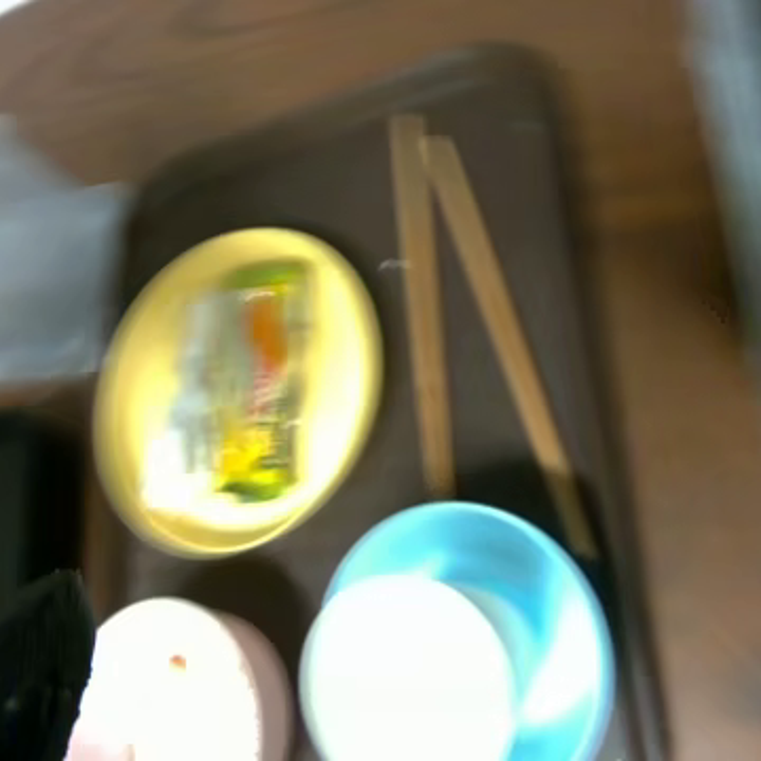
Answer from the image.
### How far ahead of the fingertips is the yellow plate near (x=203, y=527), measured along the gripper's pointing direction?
241 mm or so.

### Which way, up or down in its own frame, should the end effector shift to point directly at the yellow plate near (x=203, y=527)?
Move down.

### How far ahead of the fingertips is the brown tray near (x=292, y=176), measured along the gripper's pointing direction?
366 mm or so.

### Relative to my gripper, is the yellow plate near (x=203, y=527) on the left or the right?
left

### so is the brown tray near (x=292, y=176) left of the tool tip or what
Yep.

